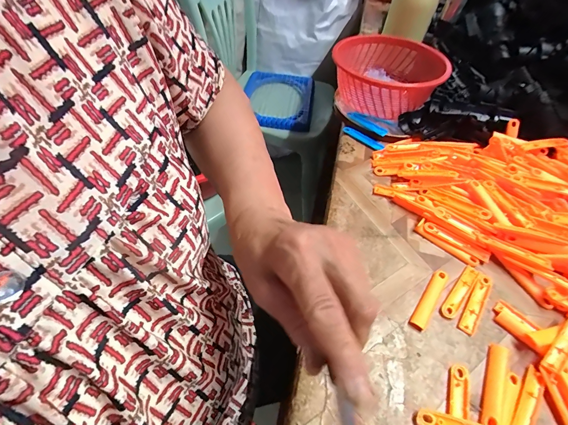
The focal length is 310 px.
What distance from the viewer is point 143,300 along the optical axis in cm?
18.9

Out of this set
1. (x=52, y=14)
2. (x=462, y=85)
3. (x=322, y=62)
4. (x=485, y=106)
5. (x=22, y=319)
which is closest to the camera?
(x=22, y=319)

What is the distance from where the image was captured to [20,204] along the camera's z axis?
0.443 feet

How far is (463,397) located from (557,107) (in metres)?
0.441

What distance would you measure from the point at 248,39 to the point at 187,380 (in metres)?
1.218

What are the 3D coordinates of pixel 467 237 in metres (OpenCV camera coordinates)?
(0.214, 0.029, 0.357)

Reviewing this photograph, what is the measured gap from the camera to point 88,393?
15.9cm

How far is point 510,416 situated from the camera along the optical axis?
0.824 feet

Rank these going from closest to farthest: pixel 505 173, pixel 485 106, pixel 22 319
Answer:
1. pixel 22 319
2. pixel 505 173
3. pixel 485 106

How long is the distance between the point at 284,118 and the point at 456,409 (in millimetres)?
943

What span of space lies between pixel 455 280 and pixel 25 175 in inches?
14.67

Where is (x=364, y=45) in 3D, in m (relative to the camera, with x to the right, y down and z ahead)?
(0.144, -0.301, 0.550)

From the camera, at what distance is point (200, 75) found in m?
0.295

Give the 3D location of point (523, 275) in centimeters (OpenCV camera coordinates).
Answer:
(26.5, 6.9, 33.8)

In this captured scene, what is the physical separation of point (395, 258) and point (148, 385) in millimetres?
271

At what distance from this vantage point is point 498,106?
47.5cm

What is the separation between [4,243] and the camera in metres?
0.129

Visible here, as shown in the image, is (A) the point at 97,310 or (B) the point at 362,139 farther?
(B) the point at 362,139

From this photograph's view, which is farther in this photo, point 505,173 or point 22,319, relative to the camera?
point 505,173

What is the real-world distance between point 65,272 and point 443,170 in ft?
1.410

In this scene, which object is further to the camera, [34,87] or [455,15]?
[455,15]

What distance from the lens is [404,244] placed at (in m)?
0.366

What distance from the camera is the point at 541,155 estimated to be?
425mm
